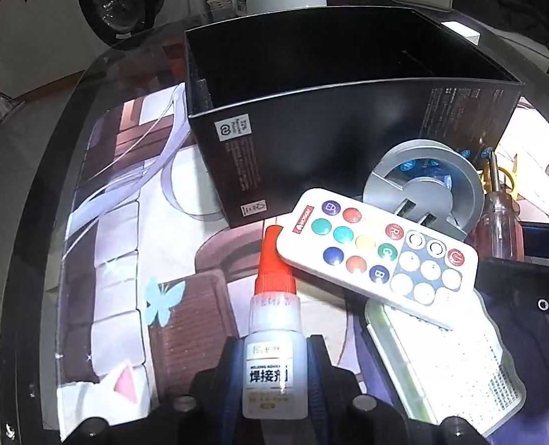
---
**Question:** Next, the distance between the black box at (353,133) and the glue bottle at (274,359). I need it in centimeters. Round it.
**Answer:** 10 cm.

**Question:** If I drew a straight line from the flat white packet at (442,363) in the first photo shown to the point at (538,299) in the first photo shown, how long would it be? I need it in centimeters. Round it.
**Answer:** 5 cm.

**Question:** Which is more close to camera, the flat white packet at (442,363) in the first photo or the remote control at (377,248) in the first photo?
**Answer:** The flat white packet.

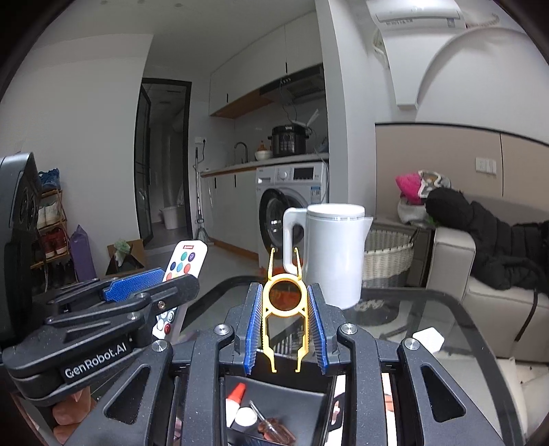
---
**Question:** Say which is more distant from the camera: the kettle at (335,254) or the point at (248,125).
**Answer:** The point at (248,125).

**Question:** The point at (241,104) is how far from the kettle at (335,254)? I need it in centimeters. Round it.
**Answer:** 225 cm.

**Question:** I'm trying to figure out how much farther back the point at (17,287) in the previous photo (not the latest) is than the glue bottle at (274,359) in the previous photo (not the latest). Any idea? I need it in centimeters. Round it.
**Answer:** 6 cm.

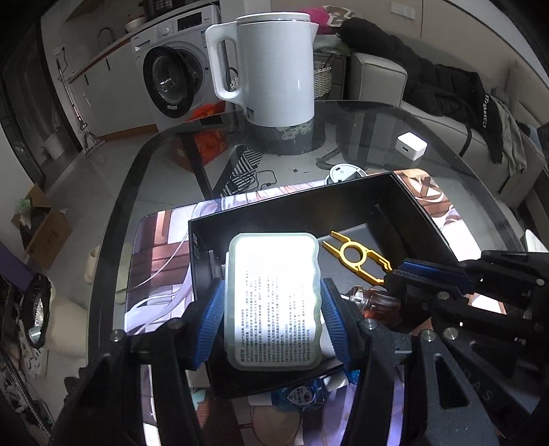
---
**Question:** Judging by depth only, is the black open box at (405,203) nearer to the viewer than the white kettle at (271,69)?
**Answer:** Yes.

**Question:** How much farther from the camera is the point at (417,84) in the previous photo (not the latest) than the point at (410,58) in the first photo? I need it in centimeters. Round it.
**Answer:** 79 cm.

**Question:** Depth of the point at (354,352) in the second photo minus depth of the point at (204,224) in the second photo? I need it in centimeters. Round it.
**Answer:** -237 cm.

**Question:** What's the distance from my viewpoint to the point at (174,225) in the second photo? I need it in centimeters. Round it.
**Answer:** 318 cm.

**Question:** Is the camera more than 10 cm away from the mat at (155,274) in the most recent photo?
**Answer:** Yes.

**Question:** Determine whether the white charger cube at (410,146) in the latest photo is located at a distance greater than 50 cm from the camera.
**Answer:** No.

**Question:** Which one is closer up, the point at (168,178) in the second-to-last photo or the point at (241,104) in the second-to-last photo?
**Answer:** The point at (241,104) in the second-to-last photo.

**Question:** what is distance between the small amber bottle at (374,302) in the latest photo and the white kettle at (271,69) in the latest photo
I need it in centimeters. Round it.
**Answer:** 35 cm.

